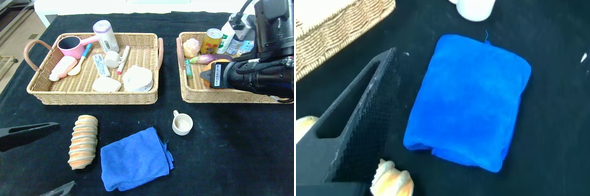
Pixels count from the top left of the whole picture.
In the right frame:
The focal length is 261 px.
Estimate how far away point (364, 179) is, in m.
0.082
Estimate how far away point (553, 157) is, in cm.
30.8
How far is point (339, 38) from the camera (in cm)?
31.9
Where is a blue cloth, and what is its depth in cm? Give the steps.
Pixel: (468, 102)
Opposite edges: (421, 87), (516, 116)
Apparent size = sqrt((516 - 421)^2 + (116 - 87)^2) = 99 px
Real size: about 11.4 cm
Distance from the camera = focal length * real size / apparent size = 261 * 11.4 / 99 = 30.1 cm
